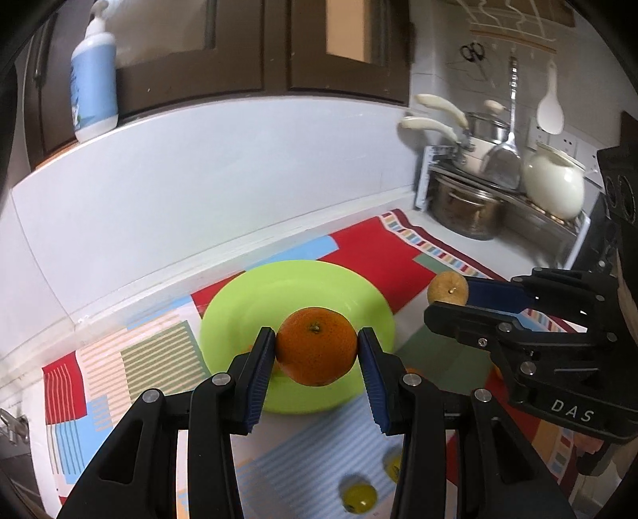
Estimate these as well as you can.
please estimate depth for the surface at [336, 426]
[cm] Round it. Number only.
19

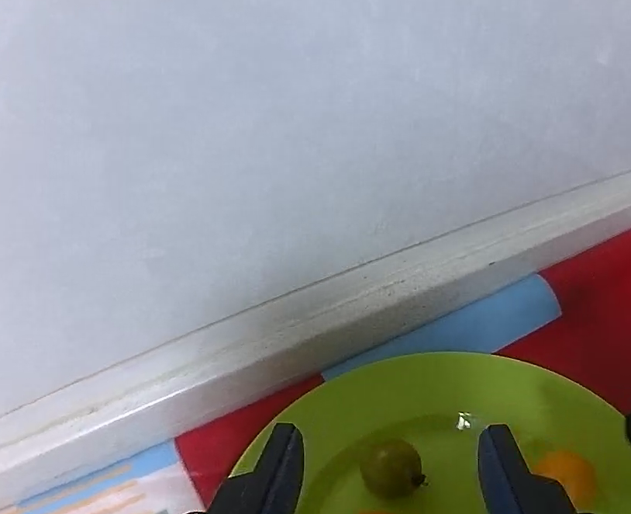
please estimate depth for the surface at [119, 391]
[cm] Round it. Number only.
21

